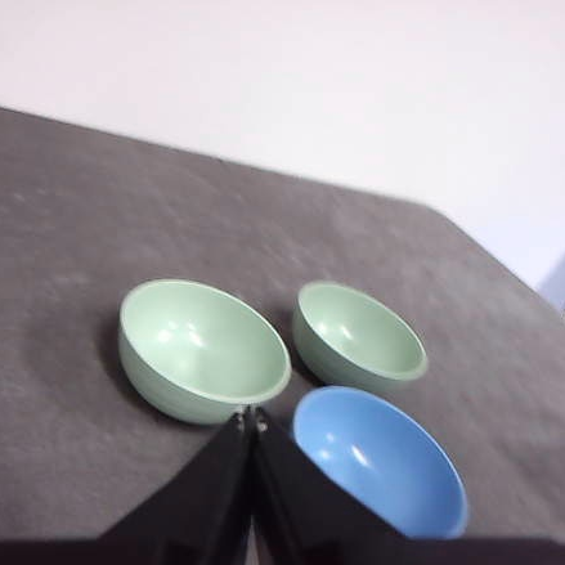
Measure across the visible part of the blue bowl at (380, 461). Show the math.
Physical span ≈ 13.7 cm
Opposite edges: (302, 397), (466, 521)
Apparent span = √((466 - 302)² + (521 - 397)²) = 206 px
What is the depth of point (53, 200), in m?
0.617
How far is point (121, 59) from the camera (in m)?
0.761
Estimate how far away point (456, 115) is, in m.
1.083
